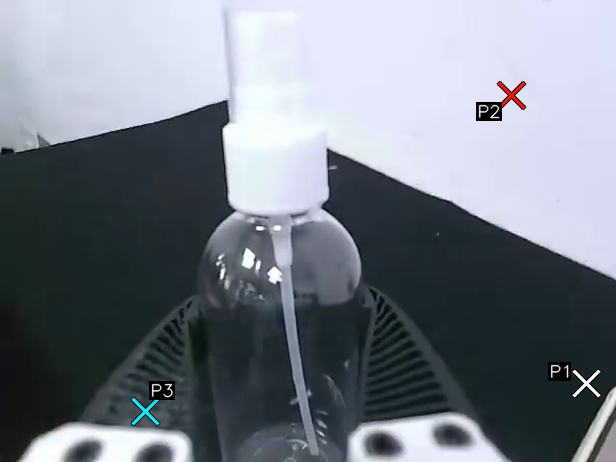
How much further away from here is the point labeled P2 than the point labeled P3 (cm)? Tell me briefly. About 26.5 cm.
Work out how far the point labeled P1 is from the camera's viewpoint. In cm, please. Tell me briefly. 23.3 cm or so.
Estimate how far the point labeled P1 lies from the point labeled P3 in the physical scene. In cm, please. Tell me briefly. Looks like 24.0 cm.
